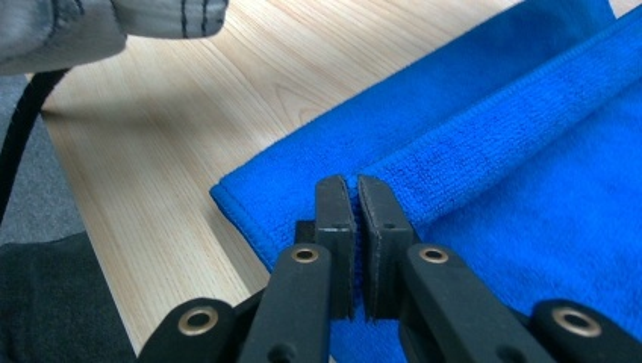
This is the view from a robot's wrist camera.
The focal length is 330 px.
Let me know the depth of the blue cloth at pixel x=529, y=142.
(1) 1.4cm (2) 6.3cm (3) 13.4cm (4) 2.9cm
3

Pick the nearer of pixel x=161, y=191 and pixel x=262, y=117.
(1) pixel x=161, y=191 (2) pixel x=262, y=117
1

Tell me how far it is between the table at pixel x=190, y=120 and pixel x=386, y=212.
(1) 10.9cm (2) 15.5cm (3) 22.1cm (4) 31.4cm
2

